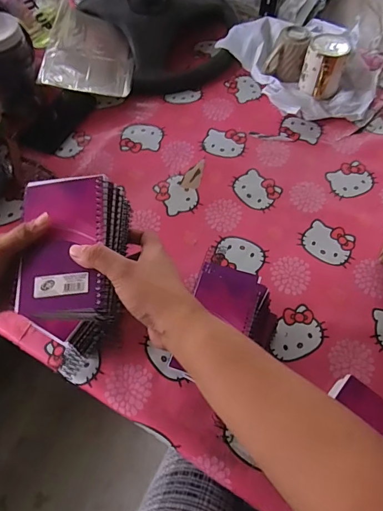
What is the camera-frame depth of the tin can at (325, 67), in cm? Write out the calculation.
Edge pixels: (338, 34), (315, 99)
Actual size across the line of sight ≈ 13.5 cm
Size in the image = √((338 - 315)² + (99 - 34)²) = 69 px
Focal length ≈ 390 px
Depth = focal length × actual size / size in the image = 390 × 13.5 / 69 = 76.3 cm
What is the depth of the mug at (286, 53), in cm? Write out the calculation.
Edge pixels: (295, 25), (278, 80)
Actual size across the line of sight ≈ 11.9 cm
Size in the image = √((295 - 278)² + (80 - 25)²) = 58 px
Depth = focal length × actual size / size in the image = 390 × 11.9 / 58 = 80.0 cm
